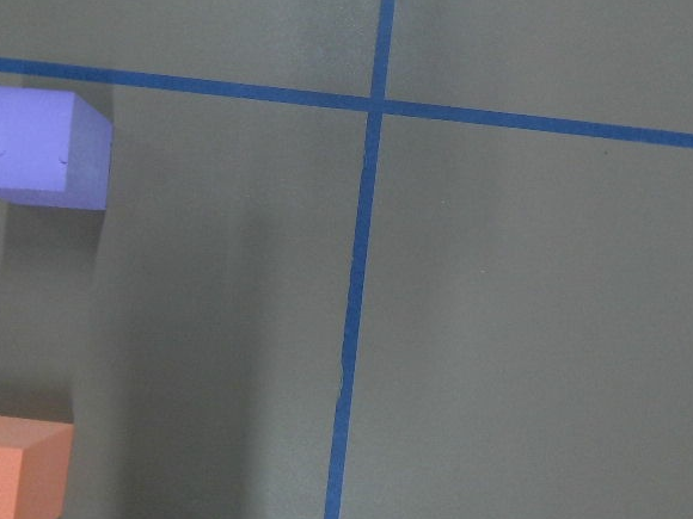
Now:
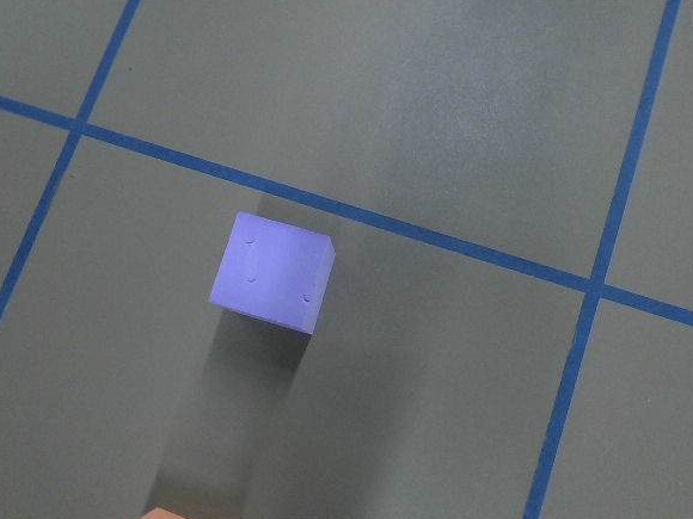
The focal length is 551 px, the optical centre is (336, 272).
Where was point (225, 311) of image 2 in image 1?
[11, 206]
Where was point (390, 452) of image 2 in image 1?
[207, 306]
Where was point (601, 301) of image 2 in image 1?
[384, 116]
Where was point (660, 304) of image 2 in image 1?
[440, 108]
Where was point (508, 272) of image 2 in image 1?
[290, 107]
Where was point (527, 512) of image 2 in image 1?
[348, 331]
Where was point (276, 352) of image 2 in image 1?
[73, 235]
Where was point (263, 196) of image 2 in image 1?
[23, 78]
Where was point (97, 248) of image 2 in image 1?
out of view
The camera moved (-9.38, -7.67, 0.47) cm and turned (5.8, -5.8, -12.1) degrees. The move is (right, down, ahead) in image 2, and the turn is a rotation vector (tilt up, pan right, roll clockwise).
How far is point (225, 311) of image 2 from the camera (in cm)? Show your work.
Match in image 1: (11, 206)
Lens distortion: small
Without the rotation = (11, 206) rotated by (-5.8, 5.8, 12.1) degrees = (99, 207)
Shift in x = 99 − 225 = -126 px
Pixels from centre = 99 − 336 = -237 px
Depth = (focal length × move right − pixels from centre × move ahead) / shift = (551 × (-9.38) − (-237) × 0.47) / (-126) = (-5168.38 − (-111.39)) / (-126) = -5056.99 / (-126) = 40.1 cm
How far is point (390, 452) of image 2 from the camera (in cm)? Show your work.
Match in image 1: (207, 306)
Lens distortion: small
Without the rotation = (207, 306) rotated by (-5.8, 5.8, 12.1) degrees = (253, 339)
Shift in x = 253 − 390 = -137 px
Pixels from centre = 253 − 336 = -83 px
Depth = (focal length × move right − pixels from centre × move ahead) / shift = (551 × (-9.38) − (-83) × 0.47) / (-137) = (-5168.38 − (-39.01)) / (-137) = -5129.37 / (-137) = 37.4 cm
